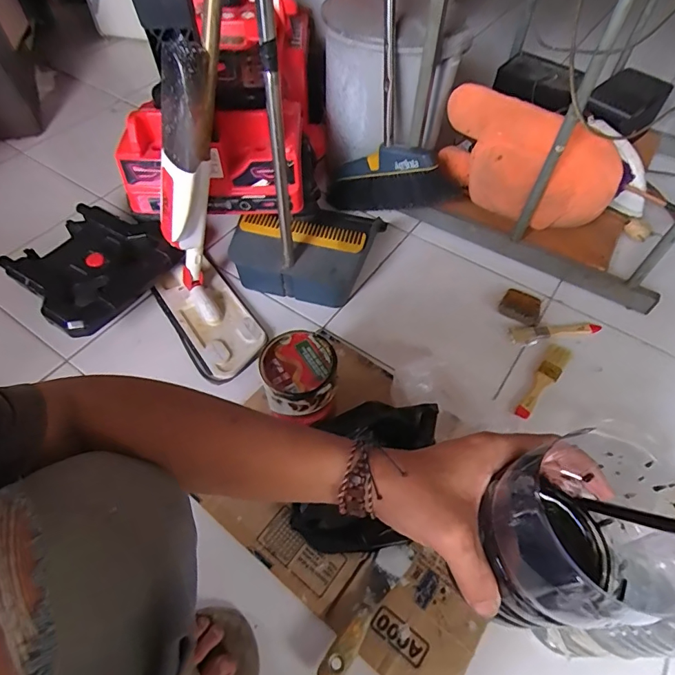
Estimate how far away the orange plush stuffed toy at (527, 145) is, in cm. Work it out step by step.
Edge pixels: (447, 110), (622, 180)
True span across the view ≈ 33.5 cm
Span in pixels = sqrt((622 - 447)^2 + (180 - 110)^2) = 188 px
Focal length ≈ 450 px
Distance from the camera = focal length * true span / span in pixels = 450 * 33.5 / 188 = 80.2 cm
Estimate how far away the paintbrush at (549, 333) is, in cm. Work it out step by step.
Edge pixels: (509, 337), (601, 330)
True span across the view ≈ 15.6 cm
Span in pixels = sqrt((601 - 509)^2 + (337 - 330)^2) = 92 px
Distance from the camera = focal length * true span / span in pixels = 450 * 15.6 / 92 = 76.3 cm
